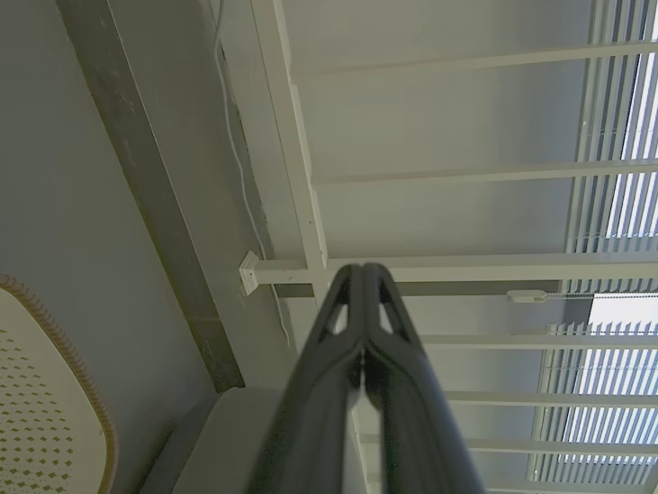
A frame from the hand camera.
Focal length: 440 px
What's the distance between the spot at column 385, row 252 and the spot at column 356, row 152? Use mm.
286 mm.
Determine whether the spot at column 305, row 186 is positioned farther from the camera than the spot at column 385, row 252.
No.
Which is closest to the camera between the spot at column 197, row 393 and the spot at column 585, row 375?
The spot at column 197, row 393.
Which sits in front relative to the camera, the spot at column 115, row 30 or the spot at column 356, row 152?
The spot at column 115, row 30.
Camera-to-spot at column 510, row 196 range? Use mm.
1030 mm.
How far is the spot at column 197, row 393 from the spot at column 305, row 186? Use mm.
473 mm.
